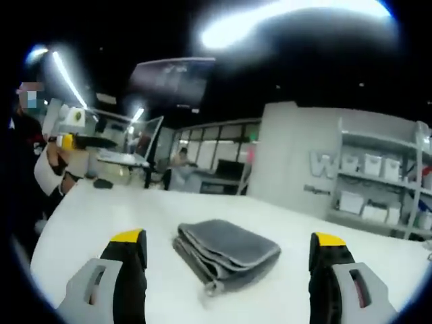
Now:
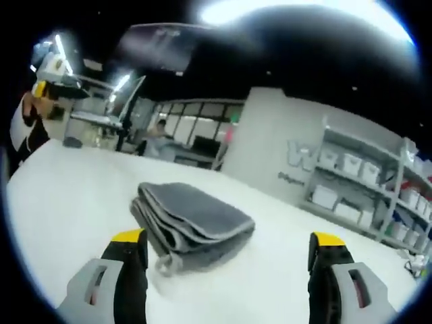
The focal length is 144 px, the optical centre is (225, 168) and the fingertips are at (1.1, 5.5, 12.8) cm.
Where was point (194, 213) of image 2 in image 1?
[229, 246]
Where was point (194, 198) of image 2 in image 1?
[227, 233]
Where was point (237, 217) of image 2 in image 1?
[265, 245]
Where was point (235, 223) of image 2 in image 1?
[264, 250]
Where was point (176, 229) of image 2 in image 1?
[216, 262]
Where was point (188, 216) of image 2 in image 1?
[224, 250]
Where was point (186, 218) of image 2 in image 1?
[223, 252]
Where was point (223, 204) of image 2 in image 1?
[252, 234]
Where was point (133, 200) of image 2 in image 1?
[175, 239]
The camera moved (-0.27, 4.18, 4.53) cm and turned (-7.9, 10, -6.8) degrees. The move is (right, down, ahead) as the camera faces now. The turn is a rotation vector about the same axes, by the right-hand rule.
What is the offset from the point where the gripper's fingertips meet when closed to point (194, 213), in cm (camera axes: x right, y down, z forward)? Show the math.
Match in image 1: (229, 246)
Lens distortion: too large to triangulate
Estimated depth ≈ 20.8 cm
Right of the camera ≈ -4.7 cm
Down from the camera ≈ 6.9 cm
From the fingertips = (right, down, depth) - fingertips = (-4.7, 6.9, 20.8) - (1.1, 5.5, 12.8) = (-5.8, 1.4, 8.0) cm
Between the fingers? no
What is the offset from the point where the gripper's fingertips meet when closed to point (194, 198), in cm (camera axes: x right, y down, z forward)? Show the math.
Match in image 1: (227, 233)
Lens distortion: too large to triangulate
Estimated depth ≈ 26.9 cm
Right of the camera ≈ -6.0 cm
Down from the camera ≈ 5.8 cm
From the fingertips = (right, down, depth) - fingertips = (-6.0, 5.8, 26.9) - (1.1, 5.5, 12.8) = (-7.1, 0.3, 14.1) cm
Between the fingers? no
